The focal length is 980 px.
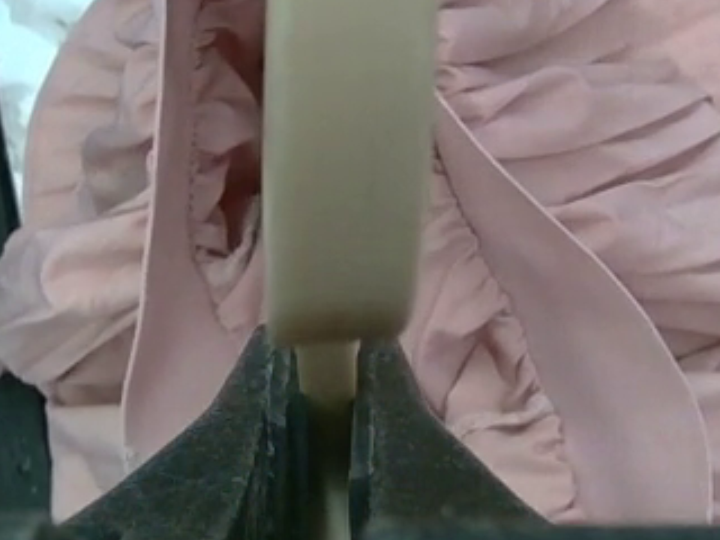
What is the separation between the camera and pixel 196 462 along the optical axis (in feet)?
0.30

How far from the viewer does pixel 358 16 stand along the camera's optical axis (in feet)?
0.24

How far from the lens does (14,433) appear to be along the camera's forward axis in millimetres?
409

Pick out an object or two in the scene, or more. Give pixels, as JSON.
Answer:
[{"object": "pale wooden hanger", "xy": [354, 16]}]

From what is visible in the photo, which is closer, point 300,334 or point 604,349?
point 300,334

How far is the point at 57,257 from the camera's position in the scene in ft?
1.12

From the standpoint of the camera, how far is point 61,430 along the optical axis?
37.2 cm

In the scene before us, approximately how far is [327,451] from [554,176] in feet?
0.83

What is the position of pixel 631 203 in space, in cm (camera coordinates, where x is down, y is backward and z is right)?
(-2.3, -33.7, 9.4)

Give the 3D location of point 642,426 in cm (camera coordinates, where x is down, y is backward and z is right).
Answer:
(4.8, -30.2, 8.7)

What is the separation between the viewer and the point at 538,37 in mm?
365

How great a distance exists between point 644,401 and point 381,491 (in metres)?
0.24

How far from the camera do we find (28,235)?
369 millimetres

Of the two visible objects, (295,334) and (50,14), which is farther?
(50,14)

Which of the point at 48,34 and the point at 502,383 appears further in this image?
the point at 48,34

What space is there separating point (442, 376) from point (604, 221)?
79mm

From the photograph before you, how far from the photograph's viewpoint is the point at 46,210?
39.8 cm

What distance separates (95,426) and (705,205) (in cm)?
23.2
